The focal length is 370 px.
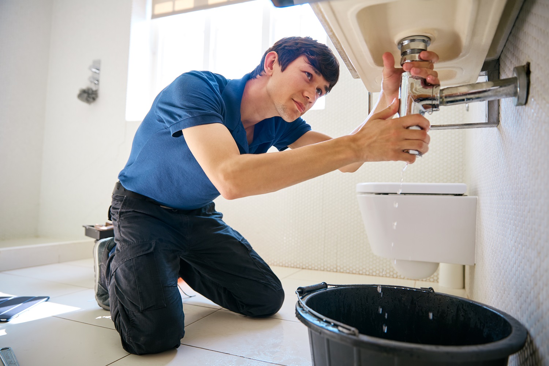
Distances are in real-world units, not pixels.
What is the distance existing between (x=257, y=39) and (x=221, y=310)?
1.98 metres

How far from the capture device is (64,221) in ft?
9.62

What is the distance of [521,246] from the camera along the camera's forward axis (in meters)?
0.63

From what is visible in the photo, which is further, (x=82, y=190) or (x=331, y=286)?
(x=82, y=190)

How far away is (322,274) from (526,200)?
1538 millimetres

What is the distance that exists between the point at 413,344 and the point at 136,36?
119 inches

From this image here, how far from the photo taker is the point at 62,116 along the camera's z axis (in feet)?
9.95

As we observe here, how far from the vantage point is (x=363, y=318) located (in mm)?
798

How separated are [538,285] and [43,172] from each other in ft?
11.3

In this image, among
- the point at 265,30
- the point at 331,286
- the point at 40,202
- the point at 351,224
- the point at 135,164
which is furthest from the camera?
the point at 40,202

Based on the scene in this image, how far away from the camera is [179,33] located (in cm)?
294

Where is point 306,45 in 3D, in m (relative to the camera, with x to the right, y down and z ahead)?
(0.10, -0.45, 1.19)

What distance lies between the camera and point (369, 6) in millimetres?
668

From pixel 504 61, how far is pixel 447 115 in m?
1.19

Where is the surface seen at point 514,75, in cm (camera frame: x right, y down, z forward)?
(42, -19, 64)

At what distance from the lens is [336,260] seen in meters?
2.12

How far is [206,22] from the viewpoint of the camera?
110 inches

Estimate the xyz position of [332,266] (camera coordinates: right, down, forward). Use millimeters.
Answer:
(335, 484, 2131)

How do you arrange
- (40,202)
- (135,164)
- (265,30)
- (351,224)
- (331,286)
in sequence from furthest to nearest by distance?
(40,202), (265,30), (351,224), (135,164), (331,286)

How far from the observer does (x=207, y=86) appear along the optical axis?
39.4 inches

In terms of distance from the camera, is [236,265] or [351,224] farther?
[351,224]

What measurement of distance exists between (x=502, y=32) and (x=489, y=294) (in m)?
0.66

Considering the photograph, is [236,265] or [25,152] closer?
[236,265]
